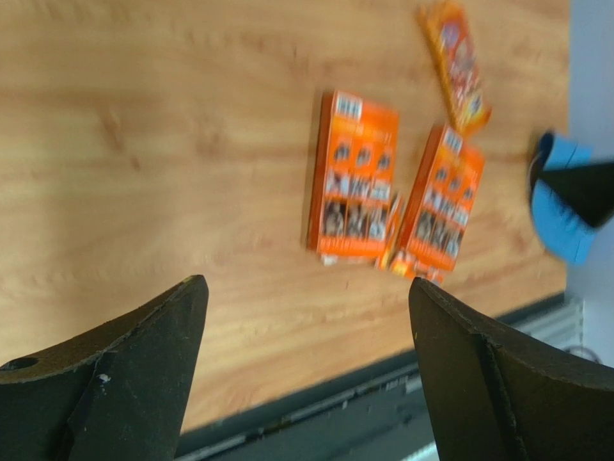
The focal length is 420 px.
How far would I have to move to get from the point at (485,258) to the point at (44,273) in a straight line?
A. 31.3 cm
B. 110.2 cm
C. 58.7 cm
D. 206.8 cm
C
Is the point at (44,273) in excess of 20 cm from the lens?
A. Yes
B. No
A
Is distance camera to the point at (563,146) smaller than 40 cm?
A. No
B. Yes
A
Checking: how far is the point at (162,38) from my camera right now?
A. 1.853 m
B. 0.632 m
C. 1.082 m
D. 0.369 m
D
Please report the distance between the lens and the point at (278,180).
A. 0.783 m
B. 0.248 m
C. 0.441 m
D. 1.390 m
C
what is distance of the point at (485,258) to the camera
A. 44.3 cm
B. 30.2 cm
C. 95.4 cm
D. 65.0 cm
D
